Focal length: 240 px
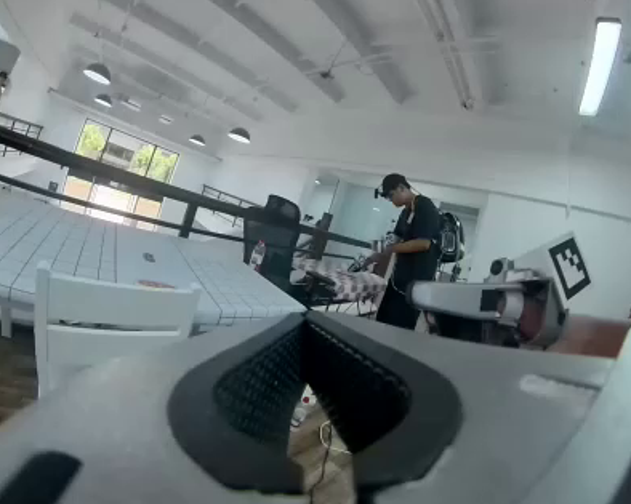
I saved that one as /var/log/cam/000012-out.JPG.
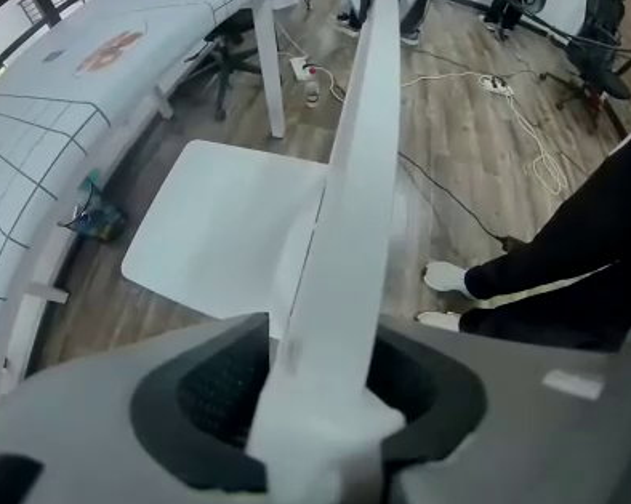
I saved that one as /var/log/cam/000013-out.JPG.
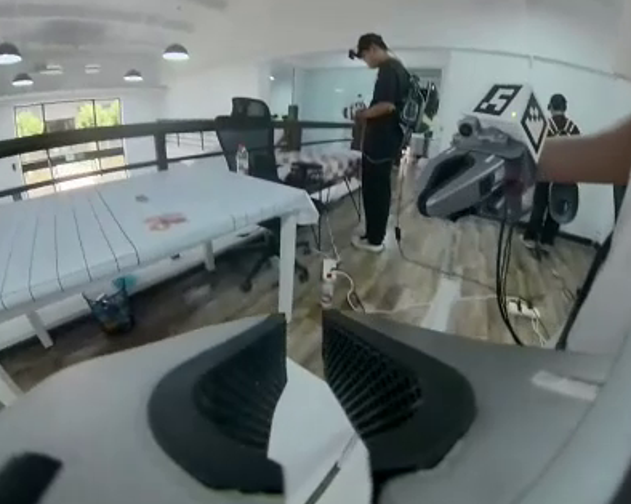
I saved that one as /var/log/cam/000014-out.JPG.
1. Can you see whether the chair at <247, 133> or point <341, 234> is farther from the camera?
point <341, 234>
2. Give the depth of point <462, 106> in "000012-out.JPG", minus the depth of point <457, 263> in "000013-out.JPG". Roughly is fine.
2.0 metres
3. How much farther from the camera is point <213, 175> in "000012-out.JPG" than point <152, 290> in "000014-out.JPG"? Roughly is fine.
4.4 metres
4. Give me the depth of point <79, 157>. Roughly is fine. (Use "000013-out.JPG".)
0.2 metres
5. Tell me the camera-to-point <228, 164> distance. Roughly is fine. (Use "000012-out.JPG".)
5.7 metres
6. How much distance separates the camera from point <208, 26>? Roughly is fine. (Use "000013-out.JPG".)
0.3 metres
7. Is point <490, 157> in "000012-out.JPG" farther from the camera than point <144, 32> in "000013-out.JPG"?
yep
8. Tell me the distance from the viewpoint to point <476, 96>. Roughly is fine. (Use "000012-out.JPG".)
2.6 metres
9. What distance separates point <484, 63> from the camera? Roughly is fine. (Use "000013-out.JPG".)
1.4 metres
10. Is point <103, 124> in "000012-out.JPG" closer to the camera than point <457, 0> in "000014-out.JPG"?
nope
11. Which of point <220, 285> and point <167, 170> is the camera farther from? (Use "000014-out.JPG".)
point <220, 285>
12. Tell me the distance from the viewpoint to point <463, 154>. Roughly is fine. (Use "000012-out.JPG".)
3.0 metres
